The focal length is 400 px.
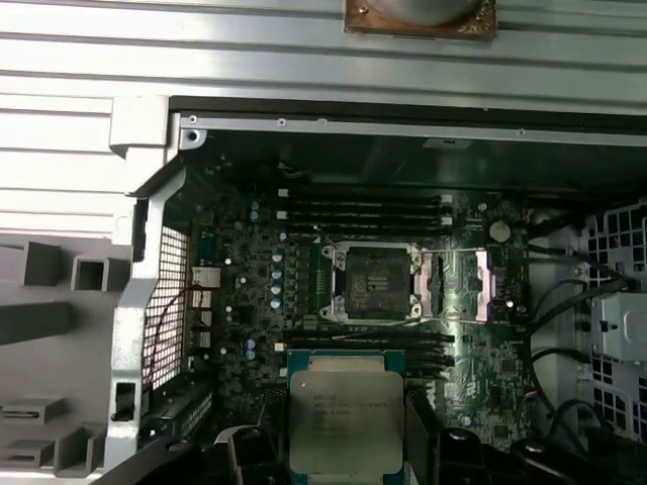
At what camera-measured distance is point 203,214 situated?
1.126 ft

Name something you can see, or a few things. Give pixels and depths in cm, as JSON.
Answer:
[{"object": "socket", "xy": [373, 284], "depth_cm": 36.6}]

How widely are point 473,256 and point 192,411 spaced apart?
0.893 ft

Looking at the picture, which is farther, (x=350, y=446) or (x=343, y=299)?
(x=343, y=299)

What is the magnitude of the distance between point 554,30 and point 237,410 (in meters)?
0.495

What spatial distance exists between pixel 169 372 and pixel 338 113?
0.712ft

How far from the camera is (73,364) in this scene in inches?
14.45

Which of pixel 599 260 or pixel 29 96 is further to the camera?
pixel 29 96

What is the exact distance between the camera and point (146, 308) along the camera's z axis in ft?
0.699

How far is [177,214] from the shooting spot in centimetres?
28.8

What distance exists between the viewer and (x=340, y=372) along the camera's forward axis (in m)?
0.151

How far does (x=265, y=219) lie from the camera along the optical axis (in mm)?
369

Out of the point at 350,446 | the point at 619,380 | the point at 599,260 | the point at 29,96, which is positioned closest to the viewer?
the point at 350,446

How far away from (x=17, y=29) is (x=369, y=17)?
0.358m

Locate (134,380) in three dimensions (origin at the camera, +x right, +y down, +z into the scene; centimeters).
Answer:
(-9.8, 7.0, 20.9)

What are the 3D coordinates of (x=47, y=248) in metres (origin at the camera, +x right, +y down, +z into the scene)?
(-0.248, 0.001, 0.359)

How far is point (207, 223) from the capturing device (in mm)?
345

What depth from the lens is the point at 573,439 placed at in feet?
1.132
